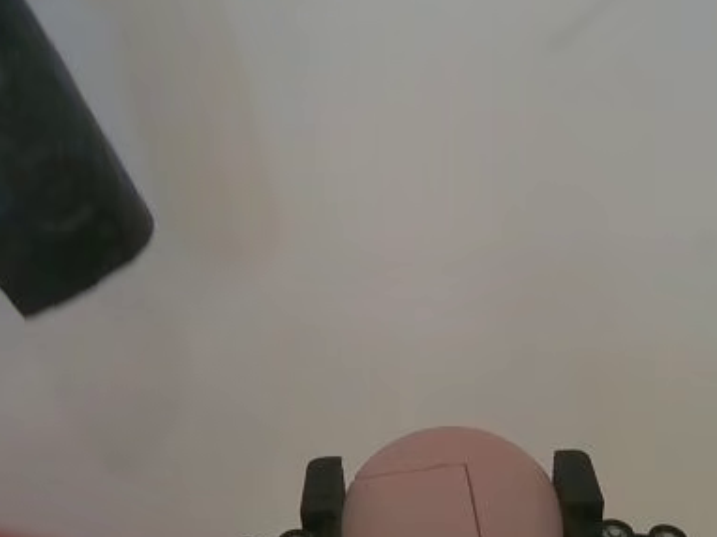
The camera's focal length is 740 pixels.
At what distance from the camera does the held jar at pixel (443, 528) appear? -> 14.9 centimetres.
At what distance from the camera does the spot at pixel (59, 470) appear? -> 40.6 centimetres.
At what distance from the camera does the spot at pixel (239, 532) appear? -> 37.9 centimetres.
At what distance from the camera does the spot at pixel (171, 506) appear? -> 38.9 centimetres.
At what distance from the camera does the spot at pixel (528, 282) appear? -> 28.0 centimetres.
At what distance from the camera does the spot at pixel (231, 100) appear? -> 30.2 centimetres.
